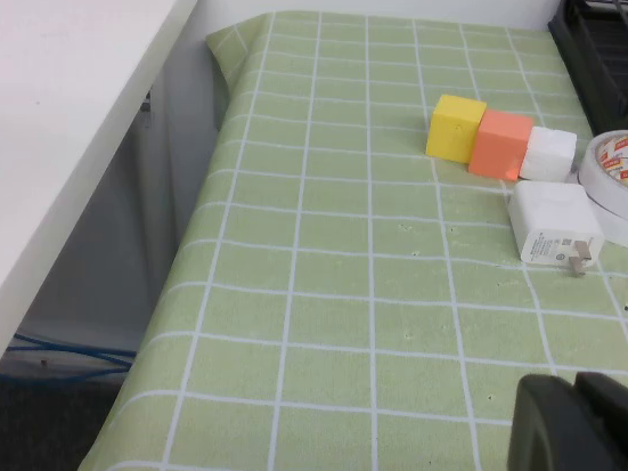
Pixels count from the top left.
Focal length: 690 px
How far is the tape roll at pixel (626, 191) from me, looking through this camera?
Around 44.8 centimetres.

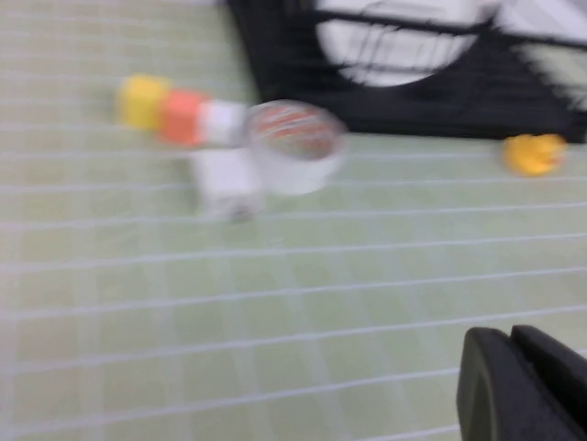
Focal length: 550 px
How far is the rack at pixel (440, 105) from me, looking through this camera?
Around 63.1 centimetres.

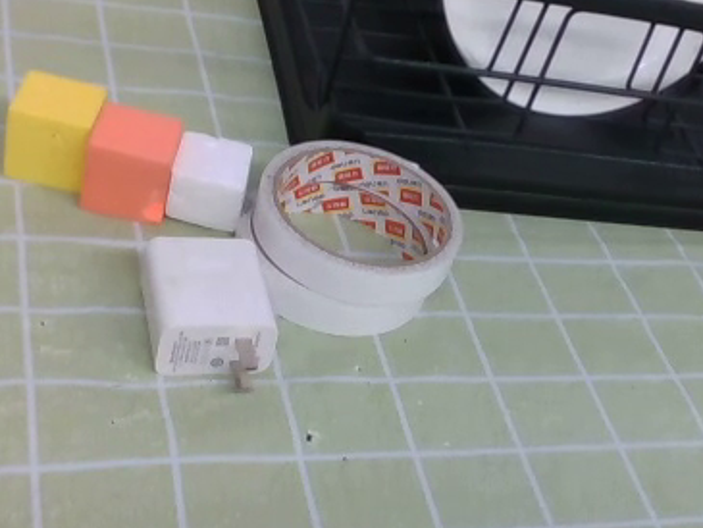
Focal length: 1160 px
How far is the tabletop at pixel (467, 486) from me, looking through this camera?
Around 45.9 centimetres.

